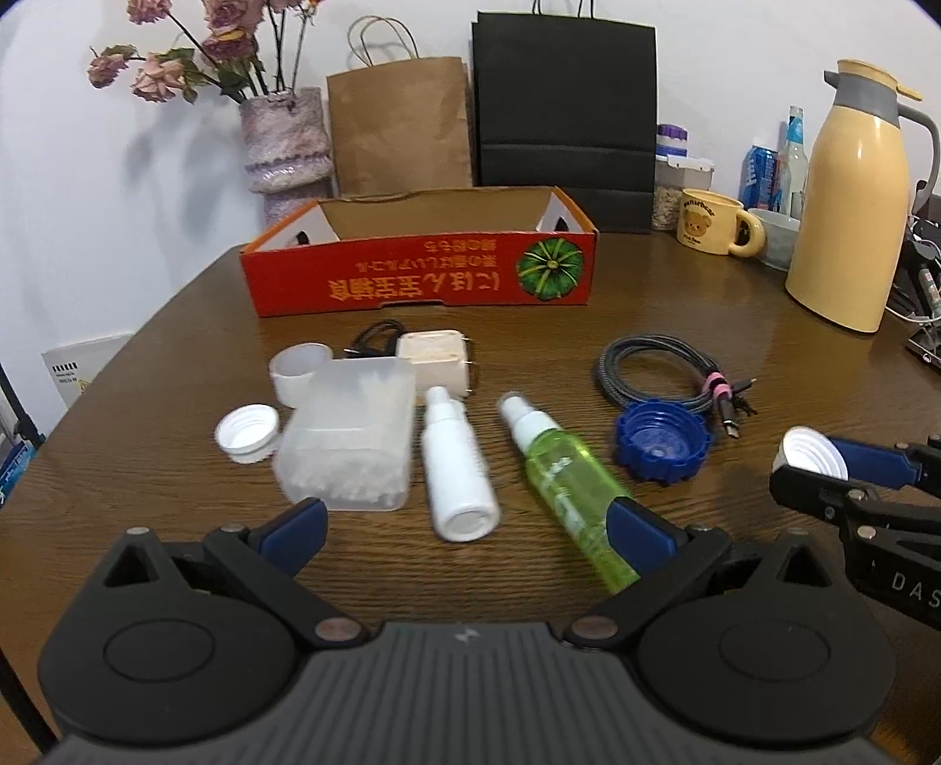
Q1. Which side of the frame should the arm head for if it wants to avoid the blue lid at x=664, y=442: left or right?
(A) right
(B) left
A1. B

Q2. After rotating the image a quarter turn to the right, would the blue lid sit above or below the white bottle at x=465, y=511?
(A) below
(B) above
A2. A

